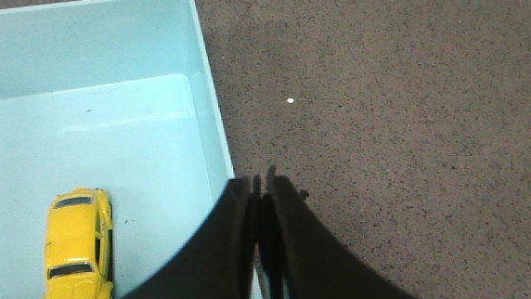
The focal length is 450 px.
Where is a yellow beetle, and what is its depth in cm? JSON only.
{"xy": [76, 260], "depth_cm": 31.4}
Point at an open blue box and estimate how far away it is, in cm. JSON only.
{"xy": [99, 113], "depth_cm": 41.9}
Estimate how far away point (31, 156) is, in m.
0.394
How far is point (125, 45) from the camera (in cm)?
39.9
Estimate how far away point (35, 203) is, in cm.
37.2
